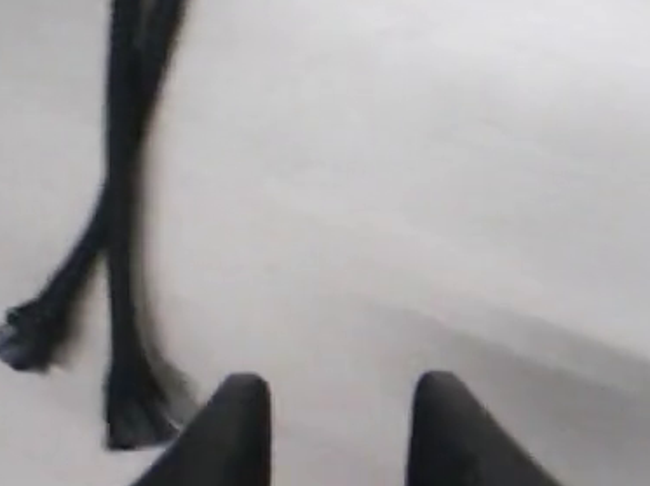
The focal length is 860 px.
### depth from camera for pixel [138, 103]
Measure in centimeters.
20.5 cm

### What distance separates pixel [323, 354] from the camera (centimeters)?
20.3 cm

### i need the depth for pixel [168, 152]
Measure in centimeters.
20.7 cm

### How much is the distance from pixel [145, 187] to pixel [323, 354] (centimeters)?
6.0 cm

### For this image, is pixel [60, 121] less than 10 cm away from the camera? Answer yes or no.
No

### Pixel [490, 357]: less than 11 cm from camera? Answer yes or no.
No

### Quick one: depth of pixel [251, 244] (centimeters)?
20.4 cm

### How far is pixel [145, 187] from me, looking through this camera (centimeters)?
21.0 cm

